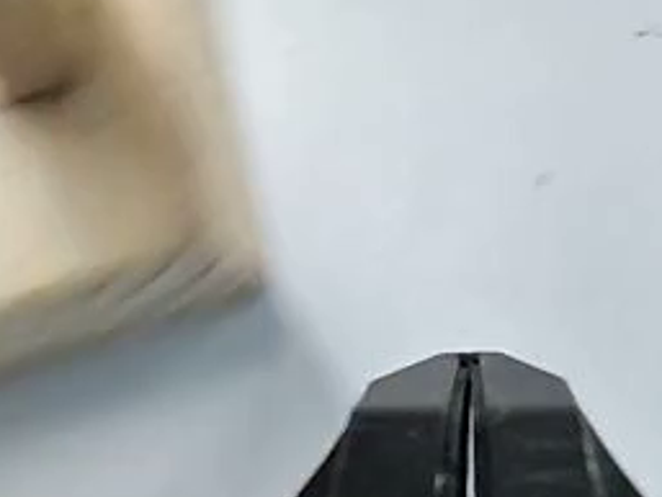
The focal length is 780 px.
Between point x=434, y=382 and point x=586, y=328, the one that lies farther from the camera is point x=586, y=328.
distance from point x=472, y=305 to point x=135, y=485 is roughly 6 cm
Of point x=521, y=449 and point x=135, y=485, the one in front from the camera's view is point x=521, y=449.
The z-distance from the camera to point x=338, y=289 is 14 cm.
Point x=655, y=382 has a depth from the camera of 12 cm.
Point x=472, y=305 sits 13 cm from the camera.
